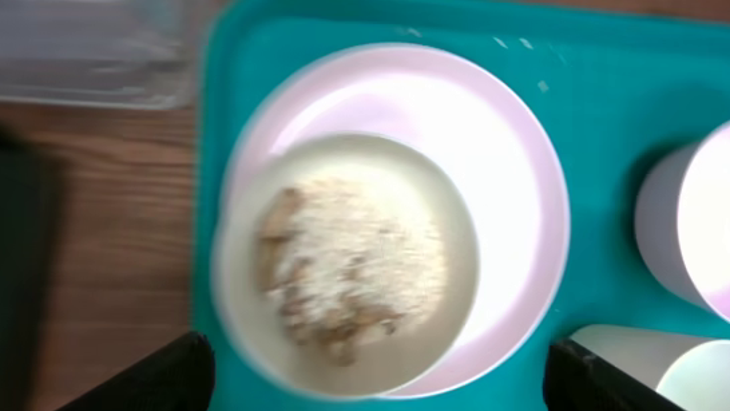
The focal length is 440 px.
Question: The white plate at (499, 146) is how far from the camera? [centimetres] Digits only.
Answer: 24.8

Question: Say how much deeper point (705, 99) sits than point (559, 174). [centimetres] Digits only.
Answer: 4.5

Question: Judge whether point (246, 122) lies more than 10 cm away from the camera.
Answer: yes

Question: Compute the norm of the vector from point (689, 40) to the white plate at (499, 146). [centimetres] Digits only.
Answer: 15.6

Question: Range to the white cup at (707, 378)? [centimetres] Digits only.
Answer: 19.4

